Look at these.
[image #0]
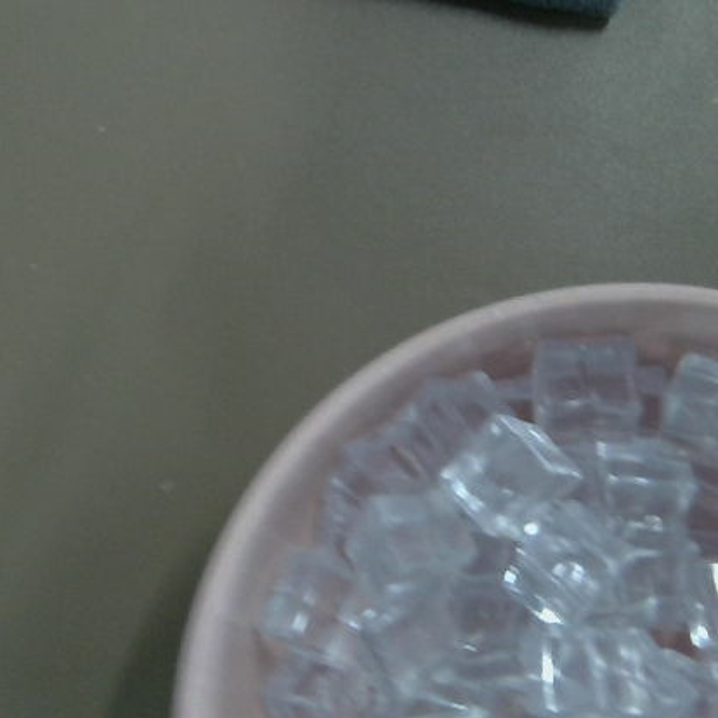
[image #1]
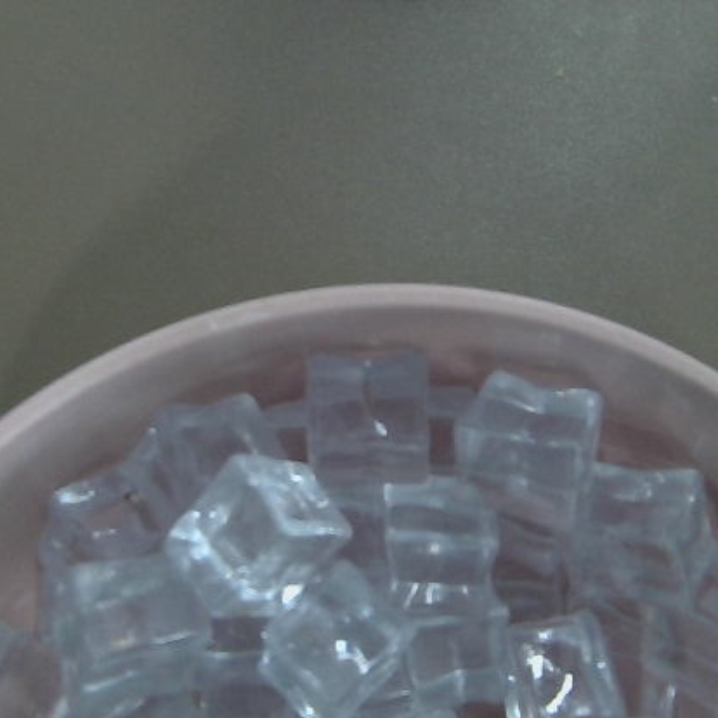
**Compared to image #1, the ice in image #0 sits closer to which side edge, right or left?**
right

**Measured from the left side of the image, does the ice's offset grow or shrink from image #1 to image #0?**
grow

